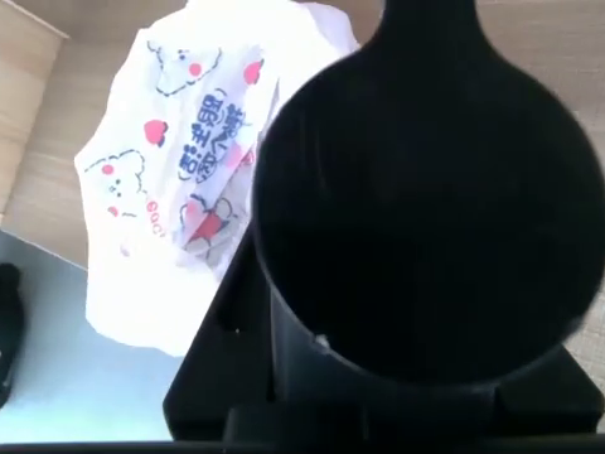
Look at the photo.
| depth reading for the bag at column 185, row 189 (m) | 0.466 |
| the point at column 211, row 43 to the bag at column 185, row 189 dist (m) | 0.157 |
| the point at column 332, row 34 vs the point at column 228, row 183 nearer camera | point at column 332, row 34 |
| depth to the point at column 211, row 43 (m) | 0.405 |
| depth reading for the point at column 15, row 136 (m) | 0.672 |
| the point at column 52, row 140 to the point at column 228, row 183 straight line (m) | 0.375 |
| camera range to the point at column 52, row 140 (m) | 0.653 |
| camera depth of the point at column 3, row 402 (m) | 1.712 |
